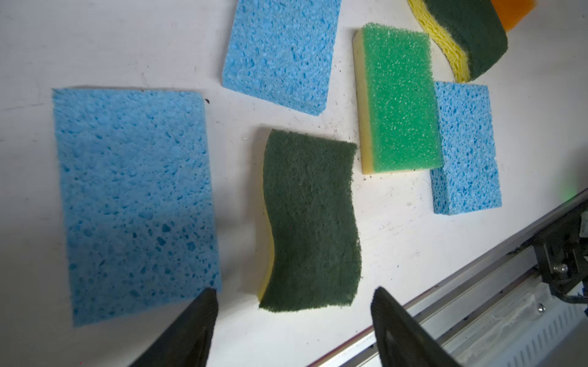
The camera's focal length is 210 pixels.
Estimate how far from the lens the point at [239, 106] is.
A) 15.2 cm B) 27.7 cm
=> A)
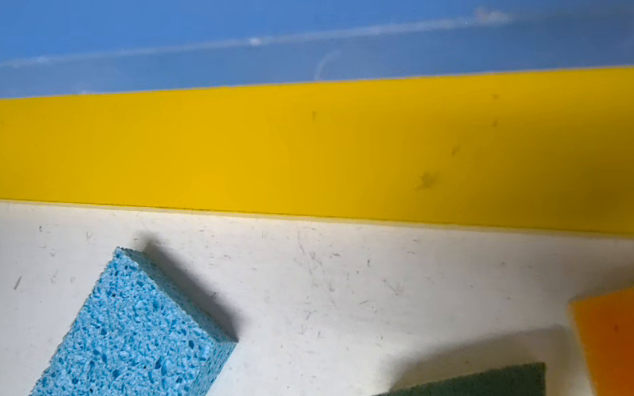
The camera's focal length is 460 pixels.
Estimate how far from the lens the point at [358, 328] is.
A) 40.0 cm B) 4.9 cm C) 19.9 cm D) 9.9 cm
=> C)
